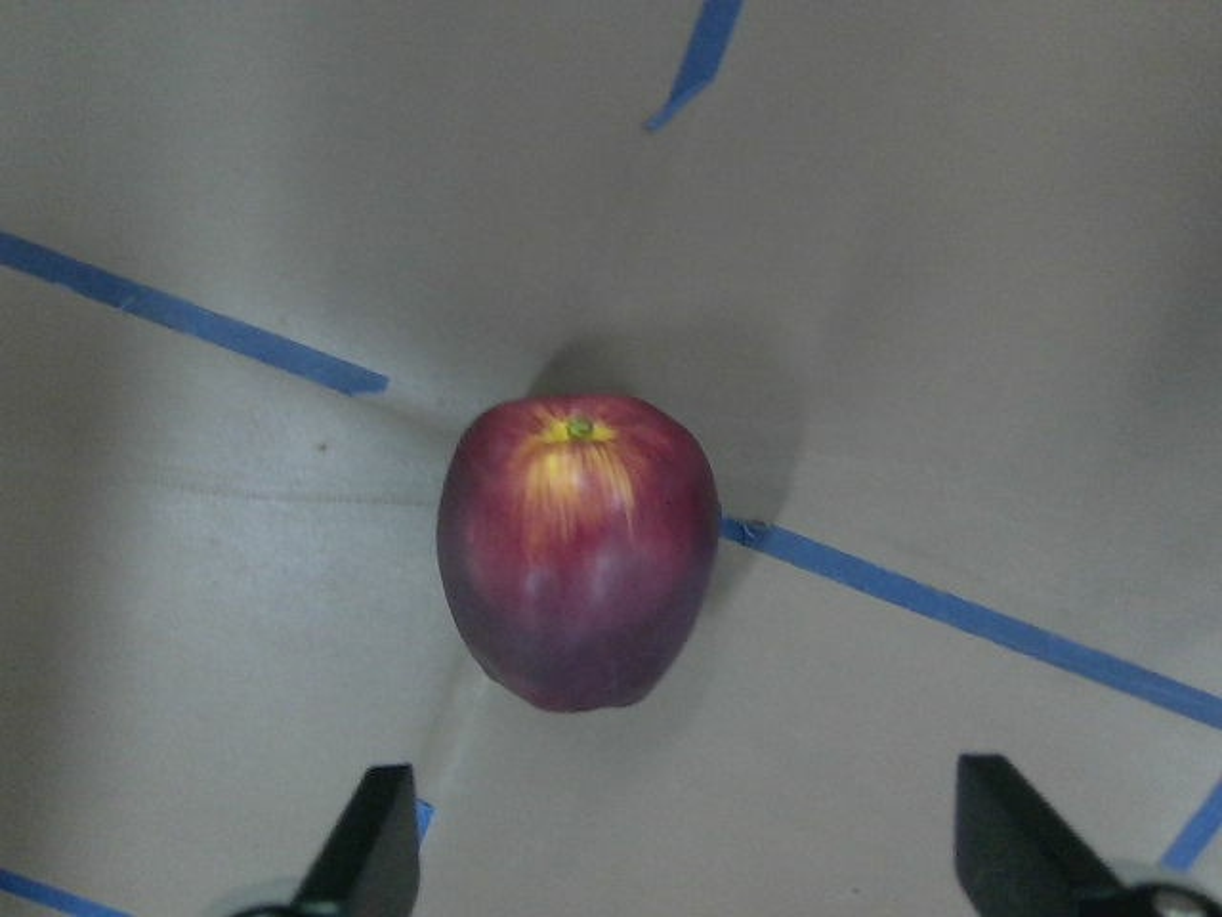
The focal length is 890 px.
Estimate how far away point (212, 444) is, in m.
0.282
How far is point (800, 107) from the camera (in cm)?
24.1
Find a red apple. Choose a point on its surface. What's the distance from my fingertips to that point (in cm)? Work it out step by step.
Where the fingertips would meet: pixel (680, 778), depth ≈ 16.0 cm
Red apple: pixel (579, 516), depth ≈ 20.8 cm
Forward = object depth - fingertip depth = 20.8 - 16.0 = 4.8 cm
Right of the fingertips ≈ -2.0 cm
Down from the fingertips ≈ -4.4 cm
Straight-line distance = sqrt(forward^2 + right^2 + down^2) = sqrt(4.8^2 + (-2.0)^2 + (-4.4)^2) = 6.8 cm
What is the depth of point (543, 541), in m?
0.209
